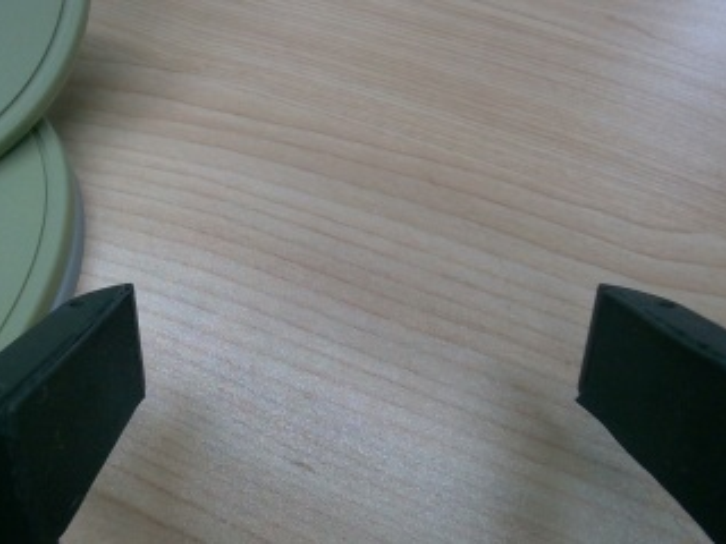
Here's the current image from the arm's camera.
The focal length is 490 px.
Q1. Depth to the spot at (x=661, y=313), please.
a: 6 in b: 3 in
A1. b: 3 in

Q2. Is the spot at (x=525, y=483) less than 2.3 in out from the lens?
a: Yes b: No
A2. b: No

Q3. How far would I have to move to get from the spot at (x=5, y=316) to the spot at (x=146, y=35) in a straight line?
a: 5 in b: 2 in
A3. a: 5 in

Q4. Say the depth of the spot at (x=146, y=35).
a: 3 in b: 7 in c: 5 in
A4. b: 7 in

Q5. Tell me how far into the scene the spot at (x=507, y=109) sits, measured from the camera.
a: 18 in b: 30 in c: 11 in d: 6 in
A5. d: 6 in

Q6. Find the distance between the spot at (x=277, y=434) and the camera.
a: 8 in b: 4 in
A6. b: 4 in

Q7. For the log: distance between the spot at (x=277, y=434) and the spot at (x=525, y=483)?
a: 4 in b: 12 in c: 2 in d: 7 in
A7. c: 2 in

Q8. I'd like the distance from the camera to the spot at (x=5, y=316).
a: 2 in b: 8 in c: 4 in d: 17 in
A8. c: 4 in

